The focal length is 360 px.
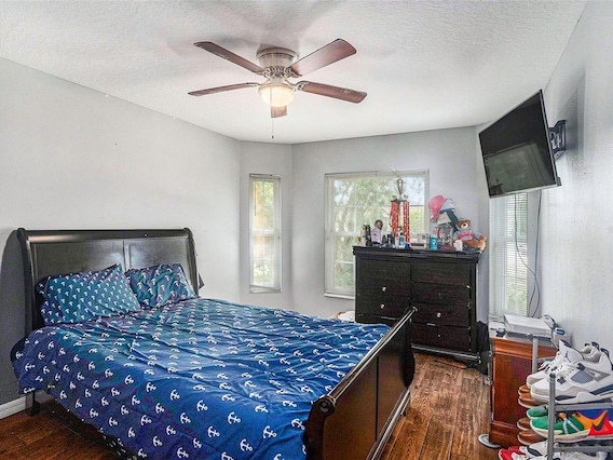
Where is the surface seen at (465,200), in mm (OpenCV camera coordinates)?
(1855, -347, 4263)

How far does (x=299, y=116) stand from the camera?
3919 millimetres

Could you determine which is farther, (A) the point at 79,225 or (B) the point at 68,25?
(A) the point at 79,225

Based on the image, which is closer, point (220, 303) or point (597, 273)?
point (597, 273)

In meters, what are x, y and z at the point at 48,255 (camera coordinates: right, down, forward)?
(-1.97, 0.19, 2.74)

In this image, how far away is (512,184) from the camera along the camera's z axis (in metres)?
2.54

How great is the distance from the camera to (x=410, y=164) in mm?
4547

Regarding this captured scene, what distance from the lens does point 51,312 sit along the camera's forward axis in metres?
2.60

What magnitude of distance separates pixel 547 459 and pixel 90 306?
9.56 ft

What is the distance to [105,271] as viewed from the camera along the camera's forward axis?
3.02m

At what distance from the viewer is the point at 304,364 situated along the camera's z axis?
198 cm

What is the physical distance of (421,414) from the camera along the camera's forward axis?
8.98 feet

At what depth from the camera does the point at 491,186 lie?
2866mm

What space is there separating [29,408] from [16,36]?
2.62 meters

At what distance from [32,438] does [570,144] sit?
3.88 m

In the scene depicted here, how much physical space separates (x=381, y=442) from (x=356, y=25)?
2427 mm

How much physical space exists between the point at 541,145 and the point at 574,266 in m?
0.73

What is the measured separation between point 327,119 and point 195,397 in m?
3.20

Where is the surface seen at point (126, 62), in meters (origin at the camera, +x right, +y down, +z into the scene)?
(-1.30, -1.21, 2.60)

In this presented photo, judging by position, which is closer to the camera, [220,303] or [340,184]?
[220,303]

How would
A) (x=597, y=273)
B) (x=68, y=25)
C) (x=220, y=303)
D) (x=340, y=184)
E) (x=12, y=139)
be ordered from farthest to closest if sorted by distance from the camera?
(x=340, y=184) > (x=220, y=303) > (x=12, y=139) > (x=68, y=25) > (x=597, y=273)

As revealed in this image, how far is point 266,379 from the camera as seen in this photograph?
1778 mm

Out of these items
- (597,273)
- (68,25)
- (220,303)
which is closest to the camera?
(597,273)
